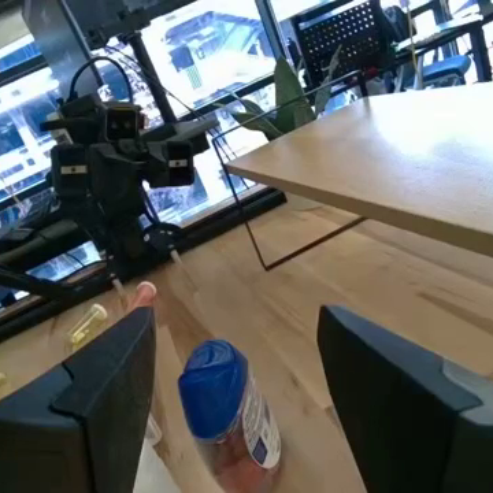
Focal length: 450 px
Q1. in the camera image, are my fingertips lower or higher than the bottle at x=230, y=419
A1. Higher.

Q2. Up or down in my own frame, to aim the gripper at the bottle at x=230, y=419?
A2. Down.

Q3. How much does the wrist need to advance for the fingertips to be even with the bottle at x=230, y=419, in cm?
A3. About 10.9cm.

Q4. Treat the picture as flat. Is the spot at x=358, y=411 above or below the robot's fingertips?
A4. Below.

